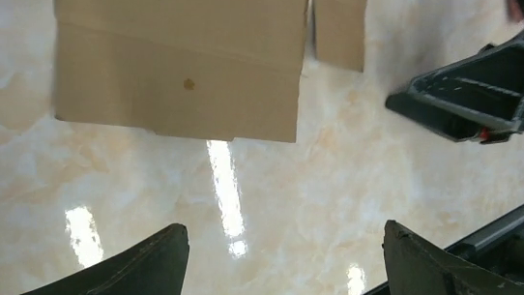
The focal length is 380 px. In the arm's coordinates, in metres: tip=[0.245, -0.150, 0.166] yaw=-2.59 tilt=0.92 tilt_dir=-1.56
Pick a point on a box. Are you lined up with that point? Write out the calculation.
Box: at (181, 43)
Where the gripper would land if lowered straight down: (171, 189)
Gap right in the image ≈ 0.009 m
Gap up in the image ≈ 0.102 m
Image right, in the arm's axes = (cos(yaw), sin(yaw)) = (cos(-2.59), sin(-2.59)) = (-0.852, -0.524)
Image up, in the arm's axes = (-sin(yaw), cos(yaw)) = (0.524, -0.852)
Move = gap right × image right + gap up × image up = 0.009 × (-0.852, -0.524) + 0.102 × (0.524, -0.852) = (0.046, -0.092) m
Target = tip + move = (0.245, -0.150) + (0.046, -0.092) = (0.291, -0.242) m
Distance to move = √(0.046² + (-0.092)²) = 0.103 m
Lined up (within 0.02 m)? 0.103 ≥ 0.02, so no
